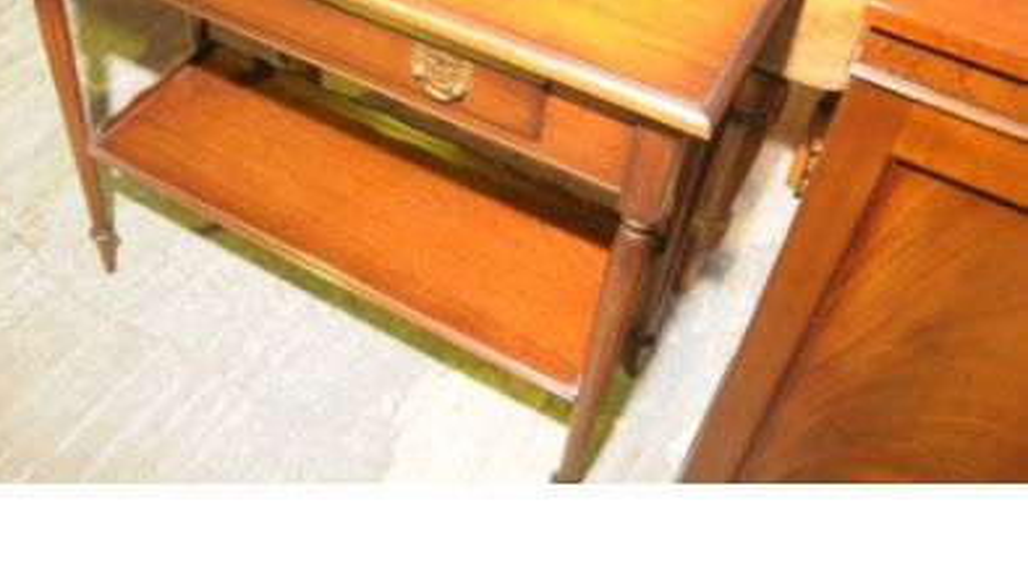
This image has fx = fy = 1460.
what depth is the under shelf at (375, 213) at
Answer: Approximately 194.5 centimetres.
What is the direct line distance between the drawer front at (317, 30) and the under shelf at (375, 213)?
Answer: It comes to 44.4 centimetres.
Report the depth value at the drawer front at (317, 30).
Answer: I'd estimate 156.9 centimetres.
